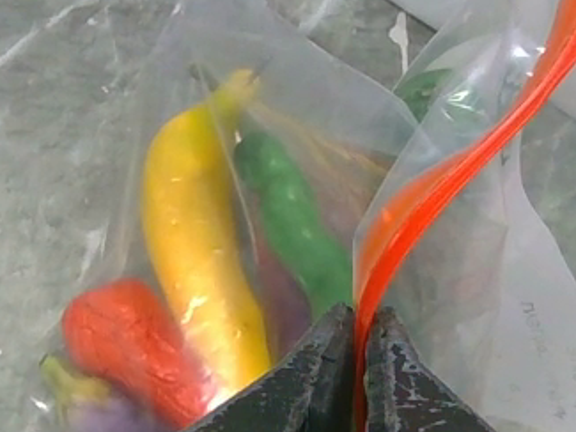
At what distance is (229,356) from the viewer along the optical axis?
11.49 inches

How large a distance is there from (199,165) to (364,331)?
202 millimetres

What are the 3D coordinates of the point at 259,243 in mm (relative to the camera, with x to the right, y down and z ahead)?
(-10, 11, 308)

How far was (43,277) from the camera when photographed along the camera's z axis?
0.33 m

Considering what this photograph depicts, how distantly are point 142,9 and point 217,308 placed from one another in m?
0.16

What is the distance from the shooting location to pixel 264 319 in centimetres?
29.9

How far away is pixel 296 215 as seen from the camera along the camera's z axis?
0.993 ft

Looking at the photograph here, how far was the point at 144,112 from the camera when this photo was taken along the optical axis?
0.36m

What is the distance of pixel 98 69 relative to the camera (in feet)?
1.19

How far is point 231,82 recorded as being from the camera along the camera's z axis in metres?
0.36

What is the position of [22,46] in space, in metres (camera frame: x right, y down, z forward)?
(-0.115, -0.074, 0.356)

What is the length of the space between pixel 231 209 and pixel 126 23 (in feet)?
0.38

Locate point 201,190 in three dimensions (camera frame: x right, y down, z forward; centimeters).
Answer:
(-3.4, -1.0, 31.6)

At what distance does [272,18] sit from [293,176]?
11.3 cm

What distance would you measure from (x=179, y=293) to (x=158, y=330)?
0.02m

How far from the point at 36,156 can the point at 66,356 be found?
8.7 centimetres

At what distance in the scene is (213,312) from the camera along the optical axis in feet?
0.98

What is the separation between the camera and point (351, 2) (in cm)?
40.7
